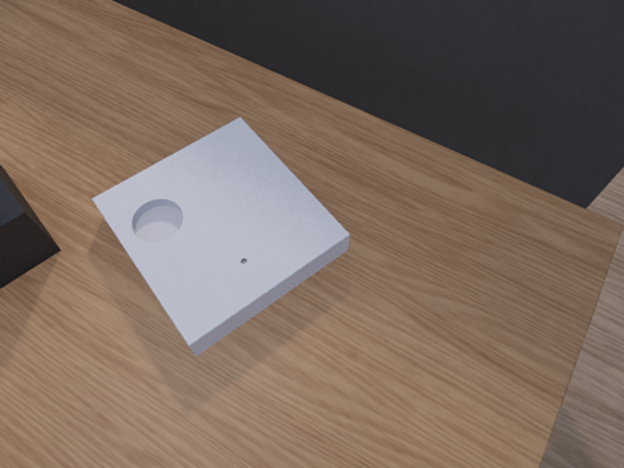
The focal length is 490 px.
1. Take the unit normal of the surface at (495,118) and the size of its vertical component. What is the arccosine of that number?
approximately 90 degrees
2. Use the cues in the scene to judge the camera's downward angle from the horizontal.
approximately 60 degrees
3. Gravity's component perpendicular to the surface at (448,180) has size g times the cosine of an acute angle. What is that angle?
approximately 0 degrees
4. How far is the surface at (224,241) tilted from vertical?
approximately 90 degrees
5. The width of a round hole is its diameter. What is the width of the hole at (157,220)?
approximately 5 cm
